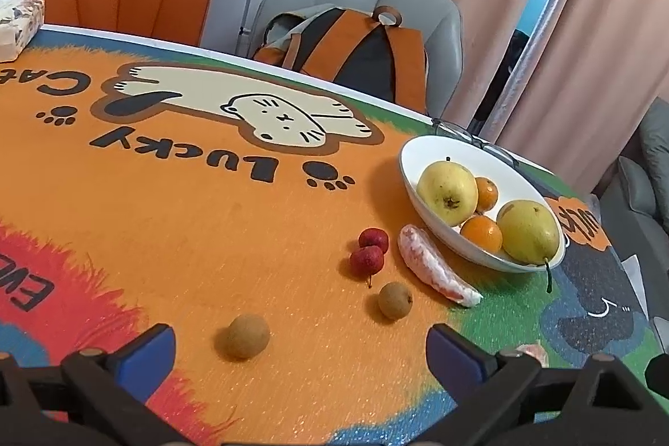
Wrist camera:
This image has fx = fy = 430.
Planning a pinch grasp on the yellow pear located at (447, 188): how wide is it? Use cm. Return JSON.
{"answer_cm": 6.0}
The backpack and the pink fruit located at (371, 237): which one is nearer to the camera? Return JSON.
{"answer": "pink fruit"}
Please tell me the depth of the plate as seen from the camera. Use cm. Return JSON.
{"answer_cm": 45.4}
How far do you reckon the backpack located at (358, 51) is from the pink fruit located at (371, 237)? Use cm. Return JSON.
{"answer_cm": 59.0}
